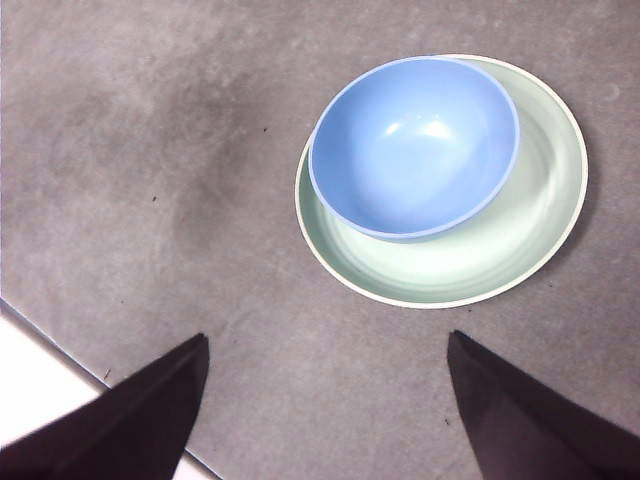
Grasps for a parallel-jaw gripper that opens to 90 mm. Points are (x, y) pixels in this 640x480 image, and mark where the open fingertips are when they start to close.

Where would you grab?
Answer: [[307, 193], [386, 172]]

